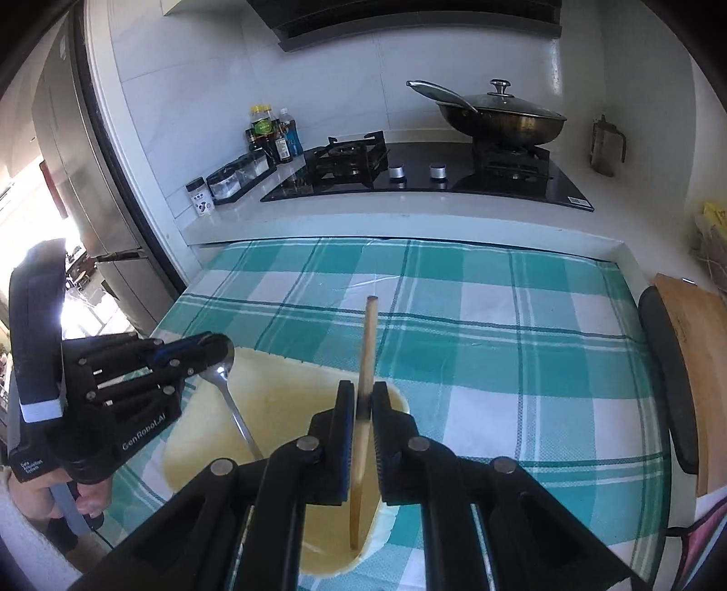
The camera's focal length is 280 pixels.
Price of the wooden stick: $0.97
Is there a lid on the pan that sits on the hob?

Yes, it has a lid.

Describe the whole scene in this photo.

A kitchen is seen from a gripper camera, with black jaws around a thin wooden stick in a pale yellow container on a green and white checked cloth. A second gripper on the left, held by a person's hand, is at the top of a metal spoon. Behind them are a black hob with a covered pan on it, some bottles and jars, and a range hood above.

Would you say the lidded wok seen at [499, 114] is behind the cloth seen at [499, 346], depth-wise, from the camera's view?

yes

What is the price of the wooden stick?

$0.97

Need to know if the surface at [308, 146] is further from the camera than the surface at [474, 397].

yes

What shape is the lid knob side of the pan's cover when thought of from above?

Round

